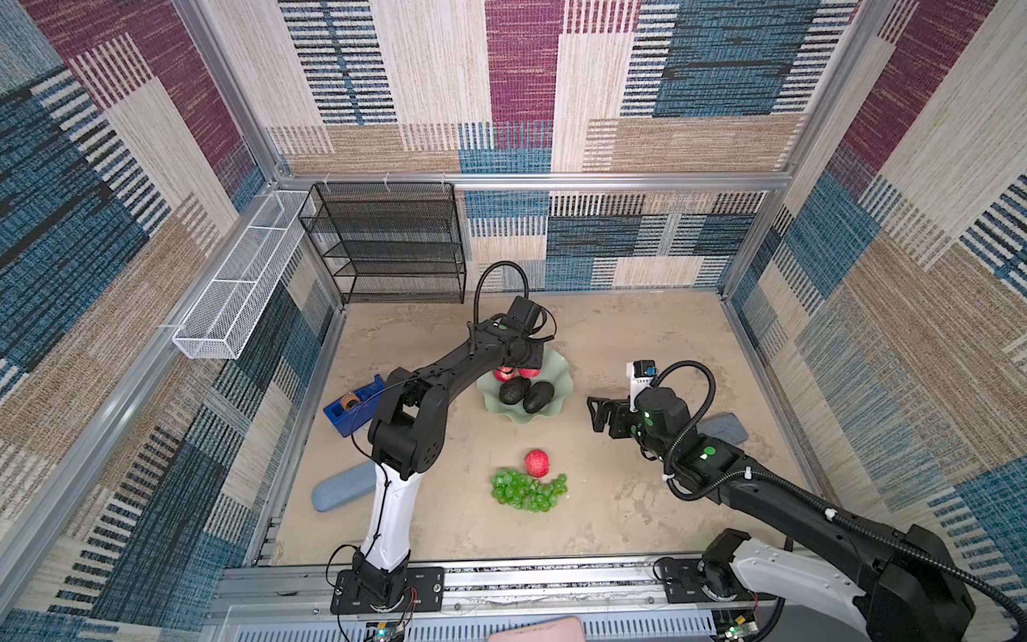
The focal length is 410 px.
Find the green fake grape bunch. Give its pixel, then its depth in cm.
(515, 487), 82.7 cm
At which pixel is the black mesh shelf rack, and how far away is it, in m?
(383, 242), 1.132 m
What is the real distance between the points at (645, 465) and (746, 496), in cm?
36.7
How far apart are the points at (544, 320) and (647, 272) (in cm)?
54.5
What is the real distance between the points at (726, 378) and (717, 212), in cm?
43.6
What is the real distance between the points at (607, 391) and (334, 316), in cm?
85.2
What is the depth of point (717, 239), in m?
1.139
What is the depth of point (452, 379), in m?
0.594
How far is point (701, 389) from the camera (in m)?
1.027
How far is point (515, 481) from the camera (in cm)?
82.7
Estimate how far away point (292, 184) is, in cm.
94.1
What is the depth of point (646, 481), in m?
0.874
